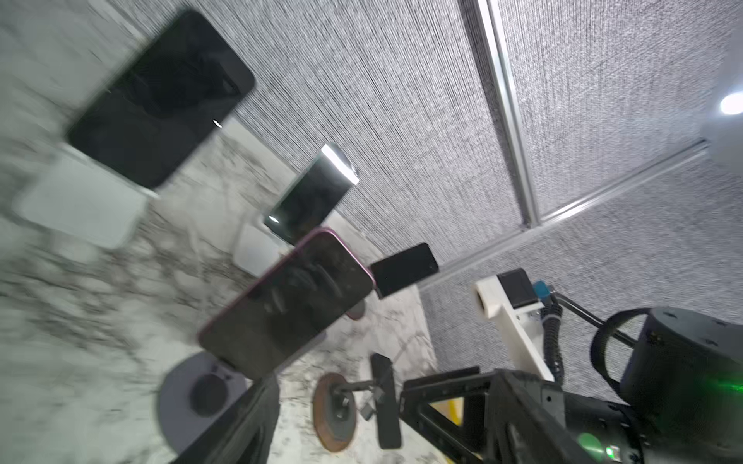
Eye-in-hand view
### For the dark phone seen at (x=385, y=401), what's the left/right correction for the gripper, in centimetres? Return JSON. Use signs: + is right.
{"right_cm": 1.0}

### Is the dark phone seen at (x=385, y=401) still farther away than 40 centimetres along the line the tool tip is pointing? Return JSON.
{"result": false}

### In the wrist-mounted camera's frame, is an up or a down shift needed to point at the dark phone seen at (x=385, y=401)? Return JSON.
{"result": "down"}

